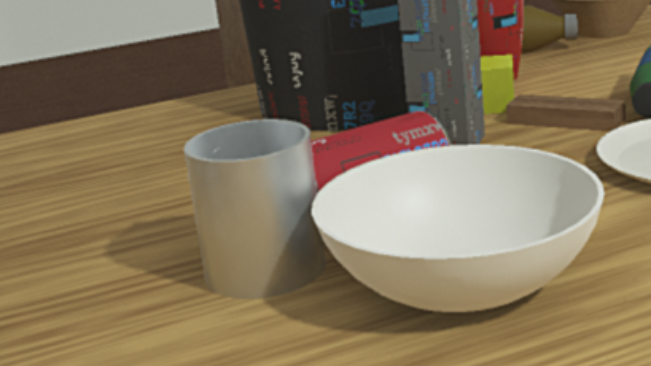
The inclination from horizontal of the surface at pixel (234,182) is 90 degrees.
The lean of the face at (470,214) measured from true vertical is 45 degrees.
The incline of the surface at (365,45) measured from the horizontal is 87 degrees.
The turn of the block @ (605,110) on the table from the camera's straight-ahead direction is 56 degrees.
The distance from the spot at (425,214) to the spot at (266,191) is 12.7cm.
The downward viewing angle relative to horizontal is 21 degrees.
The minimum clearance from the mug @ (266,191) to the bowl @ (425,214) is 0.6cm.
